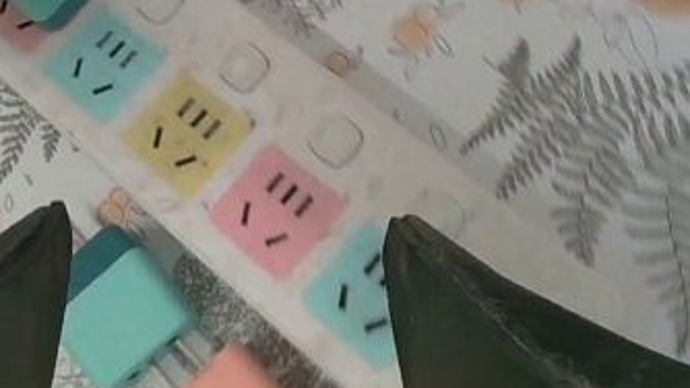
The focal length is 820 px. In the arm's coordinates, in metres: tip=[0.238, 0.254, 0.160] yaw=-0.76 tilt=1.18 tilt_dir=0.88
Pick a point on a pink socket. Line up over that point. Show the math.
Pink socket: at (275, 211)
Where the gripper would land: (293, 298)
Error right in the picture ≈ -0.006 m
Error up in the picture ≈ 0.028 m
Picture right, in the arm's axes = (cos(yaw), sin(yaw)) = (cos(-0.76), sin(-0.76)) = (0.725, -0.689)
Picture up, in the arm's axes = (-sin(yaw), cos(yaw)) = (0.689, 0.725)
Move = error right · picture right + error up · picture up = -0.006 · (0.725, -0.689) + 0.028 · (0.689, 0.725) = (0.015, 0.024) m
New position = tip + move = (0.238, 0.254) + (0.015, 0.024) = (0.253, 0.278) m
Length of the move = √(0.015² + 0.024²) = 0.028 m
Lined up before the move (within 0.02 m)? 0.028 ≥ 0.02, so no
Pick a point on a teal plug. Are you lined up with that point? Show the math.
Teal plug: at (129, 314)
Where the gripper would land: (293, 298)
Error right in the picture ≈ -0.057 m
Error up in the picture ≈ -0.004 m
Picture right, in the arm's axes = (cos(yaw), sin(yaw)) = (cos(-0.76), sin(-0.76)) = (0.725, -0.689)
Picture up, in the arm's axes = (-sin(yaw), cos(yaw)) = (0.689, 0.725)
Move = error right · picture right + error up · picture up = -0.057 · (0.725, -0.689) + (-0.004) · (0.689, 0.725) = (-0.044, 0.036) m
New position = tip + move = (0.238, 0.254) + (-0.044, 0.036) = (0.194, 0.290) m
Length of the move = √((-0.044)² + 0.036²) = 0.057 m
Lined up (within 0.02 m)? 0.057 ≥ 0.02, so no
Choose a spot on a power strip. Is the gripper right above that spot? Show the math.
Power strip: at (288, 104)
Where the gripper would land: (293, 298)
Error right in the picture ≈ -0.001 m
Error up in the picture ≈ 0.065 m
Picture right, in the arm's axes = (cos(yaw), sin(yaw)) = (cos(-0.76), sin(-0.76)) = (0.725, -0.689)
Picture up, in the arm's axes = (-sin(yaw), cos(yaw)) = (0.689, 0.725)
Move = error right · picture right + error up · picture up = -0.001 · (0.725, -0.689) + 0.065 · (0.689, 0.725) = (0.044, 0.048) m
New position = tip + move = (0.238, 0.254) + (0.044, 0.048) = (0.282, 0.302) m
Length of the move = √(0.044² + 0.048²) = 0.065 m
Lined up (within 0.02 m)? 0.065 ≥ 0.02, so no
